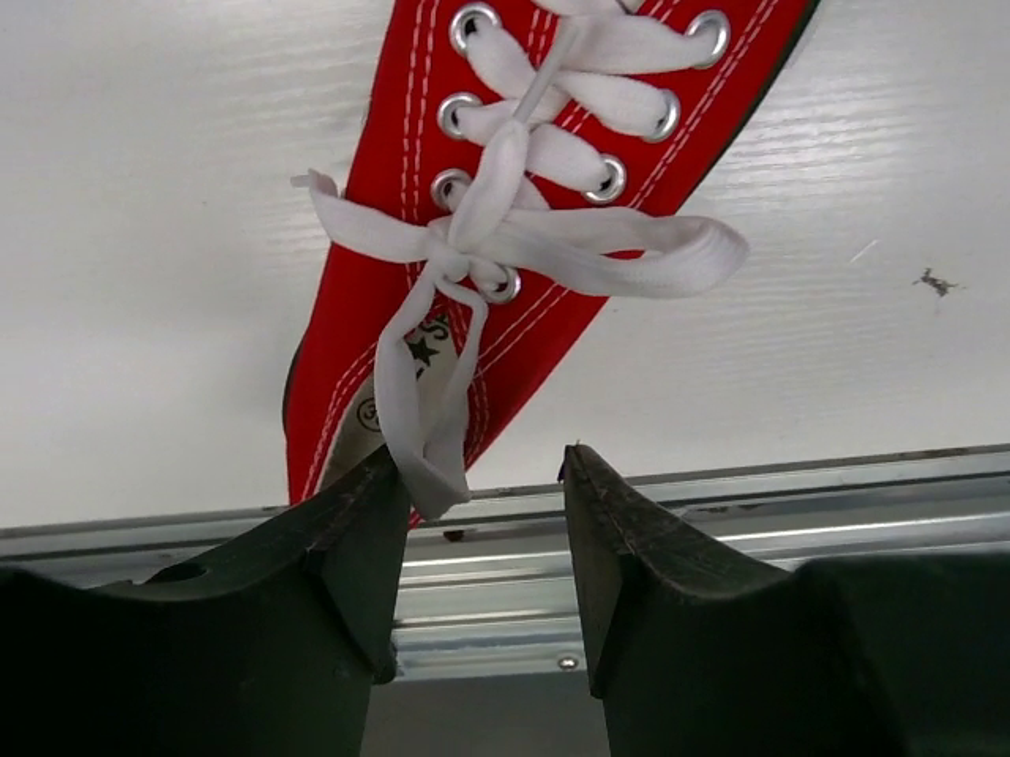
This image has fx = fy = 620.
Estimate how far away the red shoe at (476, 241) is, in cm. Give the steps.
Physical size ~ 8.4 cm
Edges: (324, 223), (729, 273)
Size in pixels = sqrt((729 - 324)**2 + (273 - 223)**2) = 408 px
Depth = focal length * physical size / size in pixels = 620 * 8.4 / 408 = 12.8 cm
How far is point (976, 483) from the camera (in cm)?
23.4
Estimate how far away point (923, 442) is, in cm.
22.5
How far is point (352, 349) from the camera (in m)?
0.151
